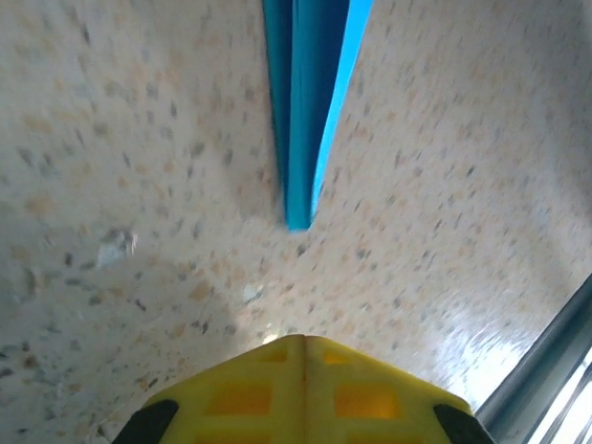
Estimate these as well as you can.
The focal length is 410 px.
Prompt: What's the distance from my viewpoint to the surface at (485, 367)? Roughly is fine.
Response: 7 in

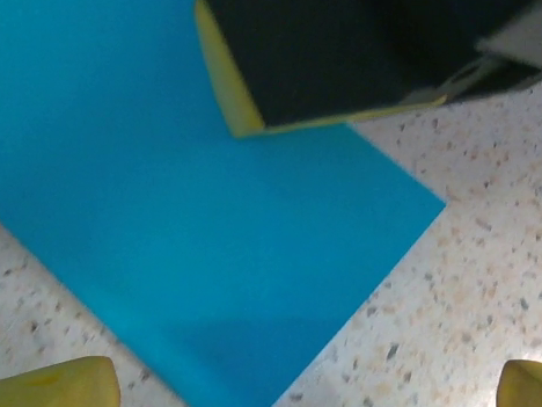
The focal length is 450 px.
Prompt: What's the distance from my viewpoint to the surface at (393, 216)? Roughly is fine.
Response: 6 in

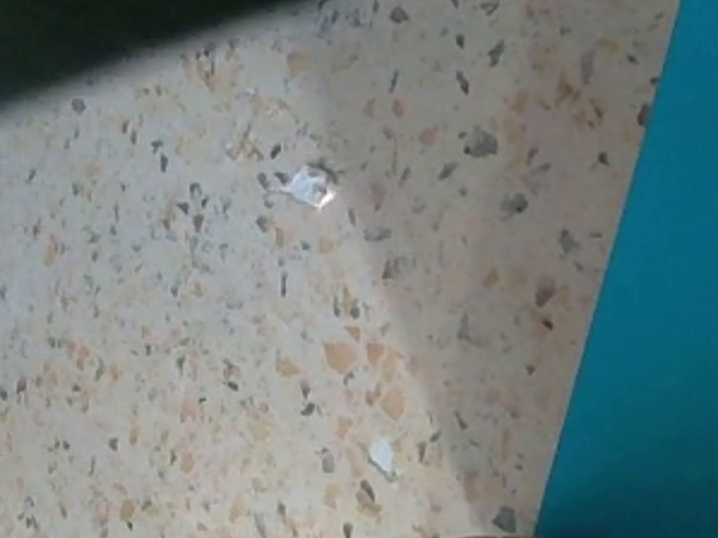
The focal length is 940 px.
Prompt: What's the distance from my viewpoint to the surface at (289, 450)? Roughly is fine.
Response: 5 in

